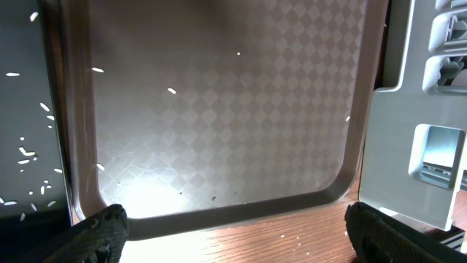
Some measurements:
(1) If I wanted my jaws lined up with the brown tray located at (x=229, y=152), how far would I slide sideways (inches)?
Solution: 0.2 inches left.
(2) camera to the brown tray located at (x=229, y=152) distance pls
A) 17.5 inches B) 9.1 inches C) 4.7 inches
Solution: B
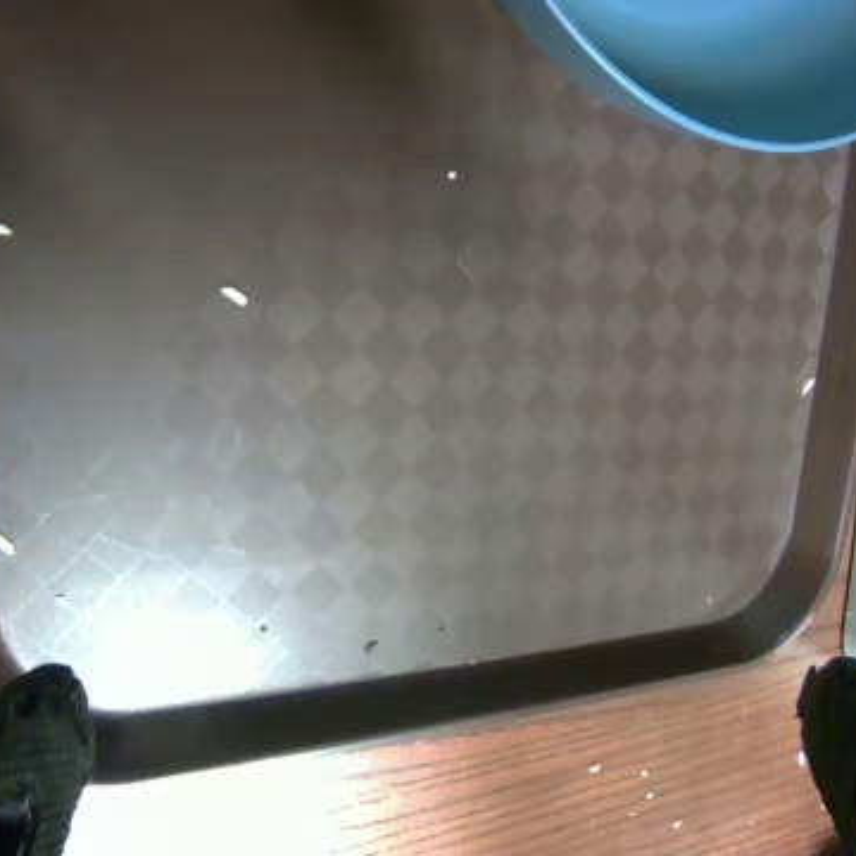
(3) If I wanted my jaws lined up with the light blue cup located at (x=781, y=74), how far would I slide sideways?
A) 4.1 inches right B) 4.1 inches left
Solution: A
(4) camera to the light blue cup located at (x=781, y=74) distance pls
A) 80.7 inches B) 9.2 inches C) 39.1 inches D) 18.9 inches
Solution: B
